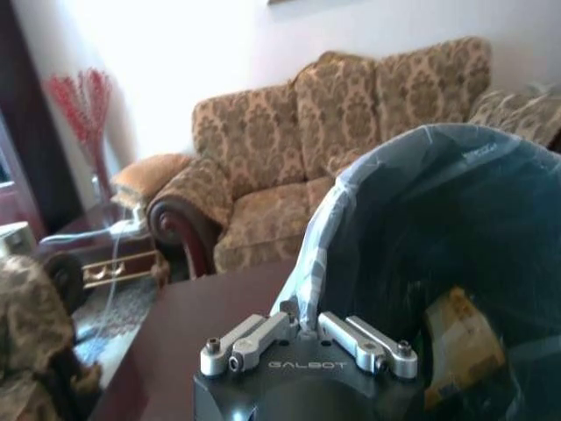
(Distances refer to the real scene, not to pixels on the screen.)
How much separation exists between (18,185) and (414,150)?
2.565m

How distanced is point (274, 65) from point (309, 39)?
0.294 m

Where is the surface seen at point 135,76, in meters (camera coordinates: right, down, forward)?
(-1.134, -0.771, 2.158)

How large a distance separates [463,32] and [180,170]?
2203 mm

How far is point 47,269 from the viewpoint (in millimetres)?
1057

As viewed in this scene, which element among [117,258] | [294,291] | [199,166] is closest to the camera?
[294,291]

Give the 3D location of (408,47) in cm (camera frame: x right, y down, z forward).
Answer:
(93.5, -92.7, 213.7)

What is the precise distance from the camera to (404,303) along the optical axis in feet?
0.955

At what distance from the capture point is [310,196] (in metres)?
1.707

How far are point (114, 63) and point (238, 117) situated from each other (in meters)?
1.050

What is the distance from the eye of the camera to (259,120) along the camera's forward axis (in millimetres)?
1947

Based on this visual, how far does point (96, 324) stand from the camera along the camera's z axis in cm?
188.8

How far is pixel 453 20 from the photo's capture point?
2.093m

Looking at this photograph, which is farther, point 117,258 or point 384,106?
point 384,106

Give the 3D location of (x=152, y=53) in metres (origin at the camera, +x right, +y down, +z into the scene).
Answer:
(-0.981, -0.889, 2.117)

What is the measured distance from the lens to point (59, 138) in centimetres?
224.9

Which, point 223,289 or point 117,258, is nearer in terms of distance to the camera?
point 223,289

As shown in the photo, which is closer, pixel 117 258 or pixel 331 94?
pixel 117 258

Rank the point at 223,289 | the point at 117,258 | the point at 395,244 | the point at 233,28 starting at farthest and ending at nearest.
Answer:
the point at 233,28 → the point at 117,258 → the point at 223,289 → the point at 395,244

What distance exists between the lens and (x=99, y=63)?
6.999 feet

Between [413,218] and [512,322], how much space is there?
0.114 metres

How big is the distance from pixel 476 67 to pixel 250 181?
5.244 ft

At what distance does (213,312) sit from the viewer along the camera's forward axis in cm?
91.3
